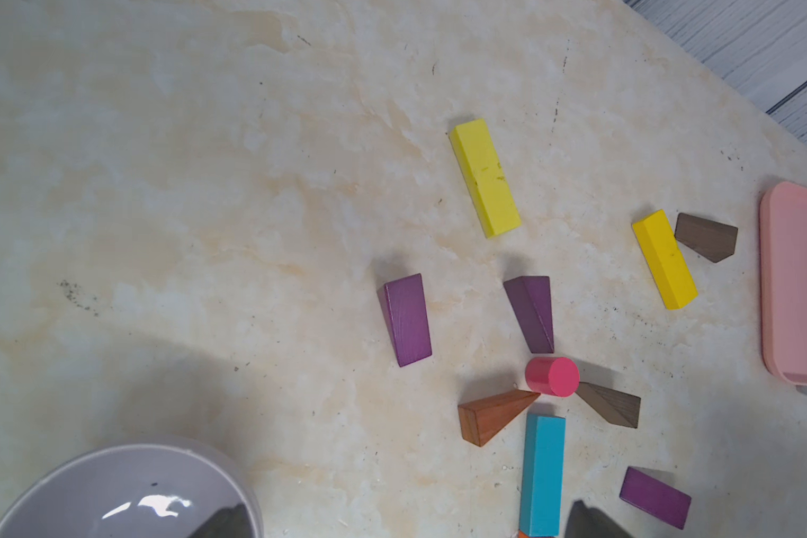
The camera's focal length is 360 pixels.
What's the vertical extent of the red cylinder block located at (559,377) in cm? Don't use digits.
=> three centimetres
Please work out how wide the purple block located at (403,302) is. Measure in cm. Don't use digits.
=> three centimetres
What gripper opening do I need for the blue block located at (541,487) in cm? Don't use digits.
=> three centimetres
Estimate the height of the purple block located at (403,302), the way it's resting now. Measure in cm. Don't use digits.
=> two centimetres
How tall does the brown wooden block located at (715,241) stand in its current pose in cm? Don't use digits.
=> two centimetres
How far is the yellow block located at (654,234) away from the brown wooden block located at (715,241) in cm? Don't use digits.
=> eight centimetres
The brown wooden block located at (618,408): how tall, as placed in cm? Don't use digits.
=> three centimetres
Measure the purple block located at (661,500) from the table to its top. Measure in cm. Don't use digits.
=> two centimetres
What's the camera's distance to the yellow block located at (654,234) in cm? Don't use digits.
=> thirty-four centimetres
